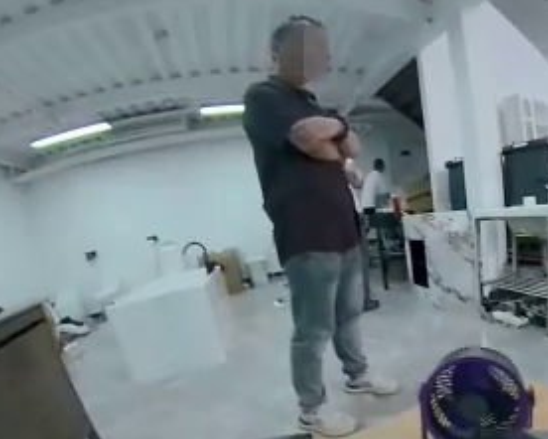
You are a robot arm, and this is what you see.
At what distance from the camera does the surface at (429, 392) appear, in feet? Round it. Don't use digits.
One foot
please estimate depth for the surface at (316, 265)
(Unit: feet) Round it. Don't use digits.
Three feet
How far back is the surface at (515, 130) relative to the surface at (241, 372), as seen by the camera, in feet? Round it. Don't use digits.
Three feet
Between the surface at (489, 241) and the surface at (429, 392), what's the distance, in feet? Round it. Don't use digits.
Seven feet
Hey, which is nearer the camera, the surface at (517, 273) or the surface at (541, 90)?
The surface at (517, 273)
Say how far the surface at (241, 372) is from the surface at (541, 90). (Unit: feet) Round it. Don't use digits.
Seventeen feet
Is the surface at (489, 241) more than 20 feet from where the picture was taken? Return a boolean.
False
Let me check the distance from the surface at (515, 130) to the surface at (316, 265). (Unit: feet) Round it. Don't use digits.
Eleven feet
